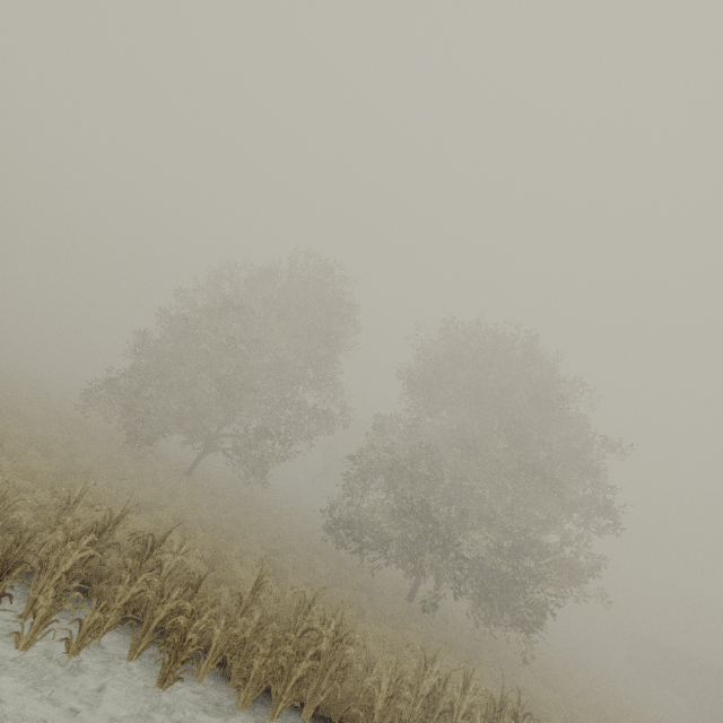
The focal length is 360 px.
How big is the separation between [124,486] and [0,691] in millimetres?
10634

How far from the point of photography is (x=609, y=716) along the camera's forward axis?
62.1 feet

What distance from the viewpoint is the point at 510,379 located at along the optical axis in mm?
22281

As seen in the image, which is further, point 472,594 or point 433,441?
point 433,441

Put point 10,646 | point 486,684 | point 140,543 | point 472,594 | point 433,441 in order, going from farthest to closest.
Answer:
point 433,441, point 472,594, point 486,684, point 140,543, point 10,646

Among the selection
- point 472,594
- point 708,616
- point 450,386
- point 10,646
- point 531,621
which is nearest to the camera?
point 10,646

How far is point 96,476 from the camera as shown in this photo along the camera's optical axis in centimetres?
1414

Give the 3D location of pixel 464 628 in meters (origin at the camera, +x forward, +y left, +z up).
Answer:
(20.56, -5.88, -15.20)

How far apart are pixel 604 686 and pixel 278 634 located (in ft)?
112

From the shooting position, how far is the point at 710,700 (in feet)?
94.9

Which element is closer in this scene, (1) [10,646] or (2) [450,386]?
(1) [10,646]

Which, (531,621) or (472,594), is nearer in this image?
(531,621)

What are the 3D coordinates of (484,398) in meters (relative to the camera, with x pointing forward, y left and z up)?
(21.06, -7.14, -2.14)

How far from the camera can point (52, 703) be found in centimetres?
514

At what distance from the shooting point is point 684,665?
111 ft

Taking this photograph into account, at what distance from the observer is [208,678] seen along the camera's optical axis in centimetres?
704

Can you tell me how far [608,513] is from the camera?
1827 centimetres

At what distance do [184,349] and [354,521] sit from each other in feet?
50.1

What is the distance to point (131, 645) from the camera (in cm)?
639
